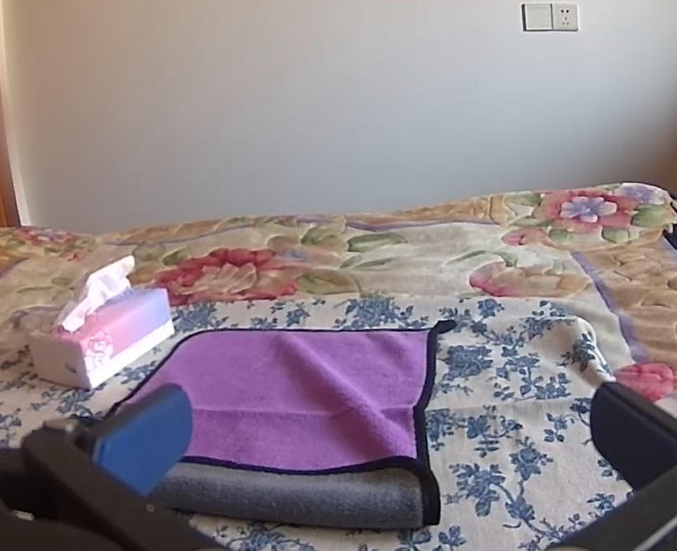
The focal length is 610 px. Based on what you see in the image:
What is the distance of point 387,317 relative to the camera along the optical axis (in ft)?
2.23

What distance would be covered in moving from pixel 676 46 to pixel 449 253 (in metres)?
1.25

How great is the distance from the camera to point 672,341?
575mm

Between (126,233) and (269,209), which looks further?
(269,209)

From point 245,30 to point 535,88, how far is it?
911 mm

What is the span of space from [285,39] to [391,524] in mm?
1669

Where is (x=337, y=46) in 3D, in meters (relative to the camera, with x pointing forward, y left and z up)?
(1.737, 0.012, 0.688)

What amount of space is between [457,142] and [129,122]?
1.09m

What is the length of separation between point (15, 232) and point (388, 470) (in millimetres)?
1104

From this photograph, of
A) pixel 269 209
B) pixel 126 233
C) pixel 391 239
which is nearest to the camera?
pixel 391 239

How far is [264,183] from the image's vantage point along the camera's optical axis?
6.296ft

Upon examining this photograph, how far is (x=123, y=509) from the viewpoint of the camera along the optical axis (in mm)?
69

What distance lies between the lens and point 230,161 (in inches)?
75.32

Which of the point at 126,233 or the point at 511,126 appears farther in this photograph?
the point at 511,126

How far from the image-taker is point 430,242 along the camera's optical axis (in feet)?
3.22

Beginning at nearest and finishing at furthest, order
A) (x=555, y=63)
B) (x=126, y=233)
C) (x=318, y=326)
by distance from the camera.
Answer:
(x=318, y=326) < (x=126, y=233) < (x=555, y=63)

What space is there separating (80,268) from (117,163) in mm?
1061

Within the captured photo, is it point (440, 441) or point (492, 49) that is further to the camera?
point (492, 49)

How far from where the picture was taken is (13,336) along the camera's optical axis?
0.78 metres

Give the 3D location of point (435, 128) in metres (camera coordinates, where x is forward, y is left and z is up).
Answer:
(1.773, -0.289, 0.444)

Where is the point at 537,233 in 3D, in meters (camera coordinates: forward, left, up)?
(0.968, -0.332, 0.070)

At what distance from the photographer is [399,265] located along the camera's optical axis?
90.4cm

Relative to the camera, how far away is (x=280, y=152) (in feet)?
6.16
